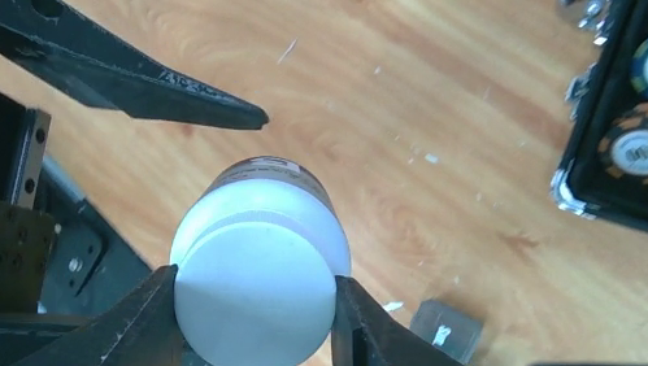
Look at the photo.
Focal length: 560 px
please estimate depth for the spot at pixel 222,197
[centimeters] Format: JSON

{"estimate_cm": 14.4}

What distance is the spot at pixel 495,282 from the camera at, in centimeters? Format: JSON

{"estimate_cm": 35.0}

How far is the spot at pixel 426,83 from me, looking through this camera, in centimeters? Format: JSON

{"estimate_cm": 36.9}

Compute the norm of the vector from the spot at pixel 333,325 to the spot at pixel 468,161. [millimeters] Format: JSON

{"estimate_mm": 241}

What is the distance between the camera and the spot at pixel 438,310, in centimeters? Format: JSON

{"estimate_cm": 34.1}

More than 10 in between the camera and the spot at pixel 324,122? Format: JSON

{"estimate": true}

